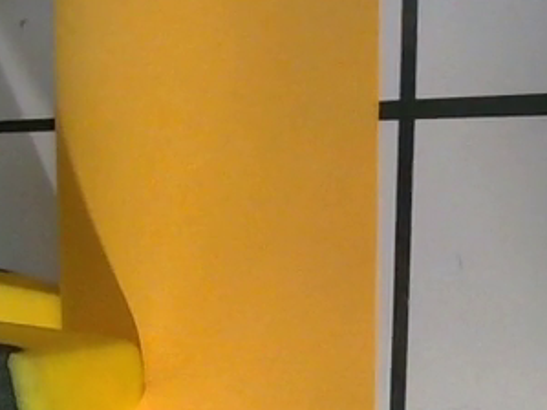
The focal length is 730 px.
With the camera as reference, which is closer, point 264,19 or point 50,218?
point 264,19

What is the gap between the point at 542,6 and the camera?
0.13m

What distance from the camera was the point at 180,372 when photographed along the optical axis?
18.4cm

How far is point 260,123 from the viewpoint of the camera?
0.17m

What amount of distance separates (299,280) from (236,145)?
0.04 metres

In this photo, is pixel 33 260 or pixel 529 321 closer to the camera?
pixel 529 321

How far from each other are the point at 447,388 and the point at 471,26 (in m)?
0.07

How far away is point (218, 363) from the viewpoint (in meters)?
0.18

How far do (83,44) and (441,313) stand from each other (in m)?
0.12

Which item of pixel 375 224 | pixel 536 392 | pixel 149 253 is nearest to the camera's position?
pixel 536 392

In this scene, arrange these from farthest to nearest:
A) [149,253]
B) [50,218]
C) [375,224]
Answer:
[50,218] → [149,253] → [375,224]

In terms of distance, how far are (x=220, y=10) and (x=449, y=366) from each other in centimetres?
9.9

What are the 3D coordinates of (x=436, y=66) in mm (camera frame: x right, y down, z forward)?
(32, -27, 141)

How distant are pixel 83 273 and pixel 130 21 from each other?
6.8cm

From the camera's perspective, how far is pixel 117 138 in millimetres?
196

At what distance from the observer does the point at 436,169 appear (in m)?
0.14

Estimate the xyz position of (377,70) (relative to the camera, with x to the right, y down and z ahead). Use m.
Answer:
(0.022, -0.028, 0.150)

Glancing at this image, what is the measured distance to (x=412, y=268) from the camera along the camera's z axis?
145 millimetres

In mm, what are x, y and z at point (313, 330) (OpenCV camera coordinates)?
(9, 28, 162)

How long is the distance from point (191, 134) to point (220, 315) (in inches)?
1.77

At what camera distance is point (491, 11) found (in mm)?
133

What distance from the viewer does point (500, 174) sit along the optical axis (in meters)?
0.13

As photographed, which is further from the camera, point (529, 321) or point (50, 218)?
point (50, 218)
